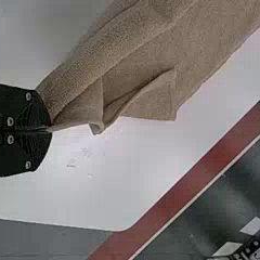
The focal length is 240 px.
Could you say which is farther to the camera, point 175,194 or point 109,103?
point 175,194

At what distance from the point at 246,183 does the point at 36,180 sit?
403.8 cm

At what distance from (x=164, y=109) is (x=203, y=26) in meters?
0.139

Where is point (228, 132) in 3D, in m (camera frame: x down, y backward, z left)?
(0.028, -2.407, -1.005)

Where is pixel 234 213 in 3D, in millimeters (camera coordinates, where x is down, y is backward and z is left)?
(1636, -4561, -2034)

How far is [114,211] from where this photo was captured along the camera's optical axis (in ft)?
1.789

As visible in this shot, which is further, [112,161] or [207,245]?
[207,245]

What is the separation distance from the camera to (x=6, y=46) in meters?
0.242

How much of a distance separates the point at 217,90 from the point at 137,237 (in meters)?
2.760

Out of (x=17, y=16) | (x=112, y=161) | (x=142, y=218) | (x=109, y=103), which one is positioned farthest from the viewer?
(x=142, y=218)

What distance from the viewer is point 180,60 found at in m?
0.363

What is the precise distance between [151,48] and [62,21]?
0.127m

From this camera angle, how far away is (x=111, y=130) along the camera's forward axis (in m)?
0.387

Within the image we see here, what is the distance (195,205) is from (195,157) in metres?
2.891

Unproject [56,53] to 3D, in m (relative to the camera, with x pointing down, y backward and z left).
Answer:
(-0.088, -0.270, 0.084)

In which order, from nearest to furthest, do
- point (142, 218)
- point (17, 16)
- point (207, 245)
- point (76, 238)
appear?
point (17, 16) → point (76, 238) → point (142, 218) → point (207, 245)

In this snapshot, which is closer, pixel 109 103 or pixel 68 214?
pixel 109 103

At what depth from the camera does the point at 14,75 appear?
0.262 m

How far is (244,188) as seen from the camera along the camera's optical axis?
3.864 metres

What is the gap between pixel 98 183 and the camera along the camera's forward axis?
454mm

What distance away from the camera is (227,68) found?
0.440 m

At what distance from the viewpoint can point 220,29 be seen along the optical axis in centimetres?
36.3
